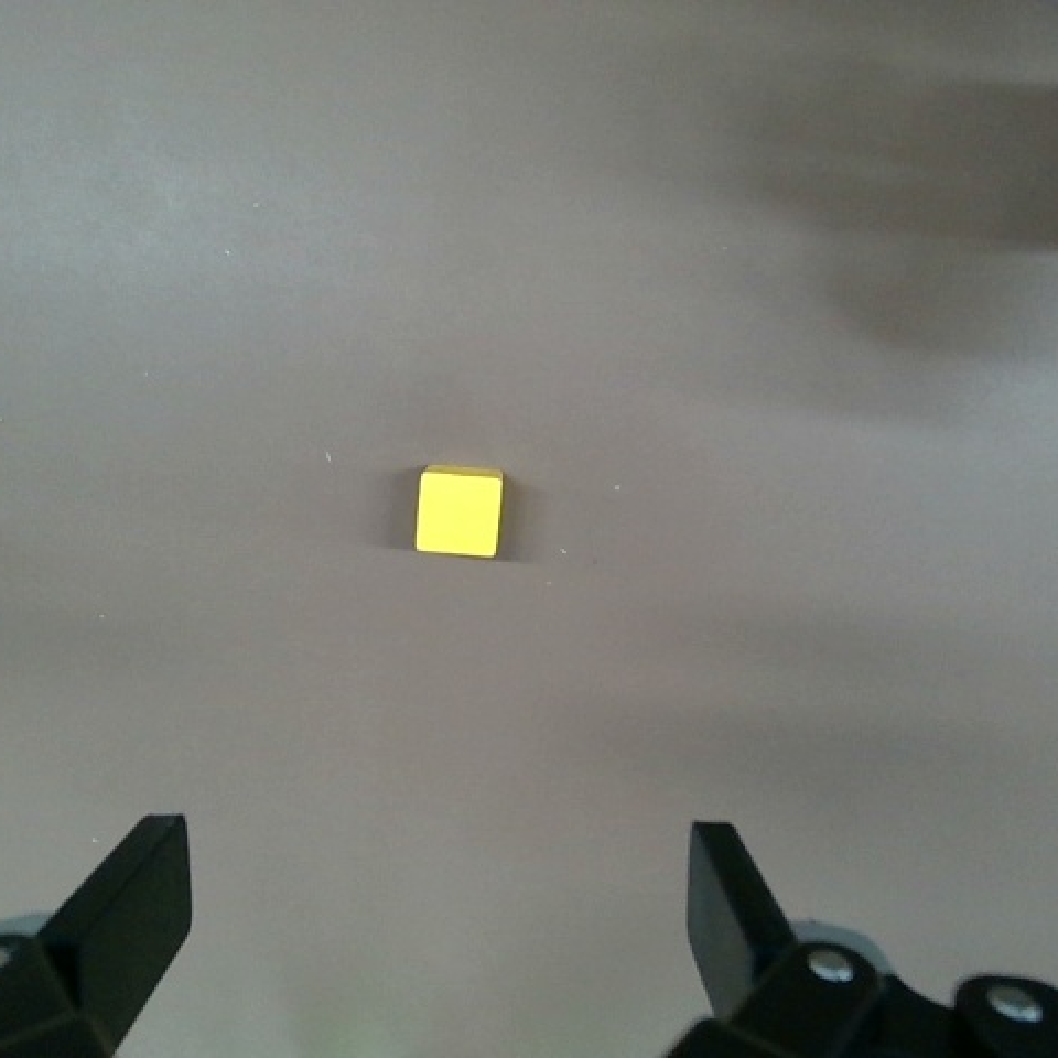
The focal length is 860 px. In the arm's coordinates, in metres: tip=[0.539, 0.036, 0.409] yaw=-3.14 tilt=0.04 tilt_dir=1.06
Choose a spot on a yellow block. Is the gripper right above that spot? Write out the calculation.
Yellow block: pixel (457, 512)
Where the gripper would land: (492, 538)
Gap right in the image ~ -0.022 m
Gap up in the image ~ 0.016 m
Image right, in the arm's axes = (cos(yaw), sin(yaw)) = (cos(-3.14), sin(-3.14)) = (-1.000, -0.002)
Image up, in the arm's axes = (-sin(yaw), cos(yaw)) = (0.002, -1.000)
Move = gap right * image right + gap up * image up = -0.022 * (-1.000, -0.002) + 0.016 * (0.002, -1.000) = (0.022, -0.016) m
Target = tip + move = (0.539, 0.036) + (0.022, -0.016) = (0.561, 0.020) m
Length of the move = sqrt(0.022**2 + (-0.016)**2) = 0.027 m
Lined up (within 0.02 m)? 0.027 >= 0.02, so no
